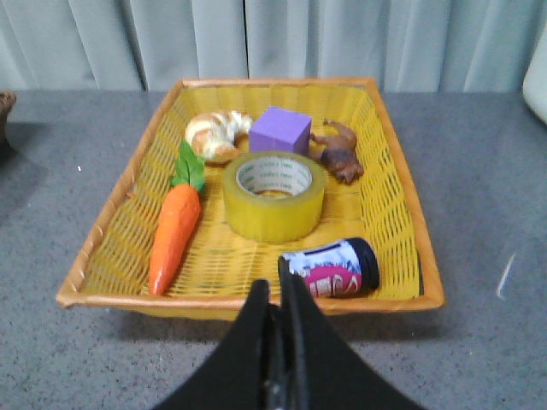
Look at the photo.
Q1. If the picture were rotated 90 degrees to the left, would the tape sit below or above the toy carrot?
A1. Above.

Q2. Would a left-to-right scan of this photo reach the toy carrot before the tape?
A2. Yes.

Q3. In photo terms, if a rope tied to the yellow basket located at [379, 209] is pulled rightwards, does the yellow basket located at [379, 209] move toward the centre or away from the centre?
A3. Away from the centre.

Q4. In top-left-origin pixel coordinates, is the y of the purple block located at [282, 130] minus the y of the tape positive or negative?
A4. Negative.

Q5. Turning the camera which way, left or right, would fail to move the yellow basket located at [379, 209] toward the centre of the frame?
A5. Left.

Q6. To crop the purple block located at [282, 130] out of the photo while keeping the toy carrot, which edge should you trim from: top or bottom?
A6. Top.

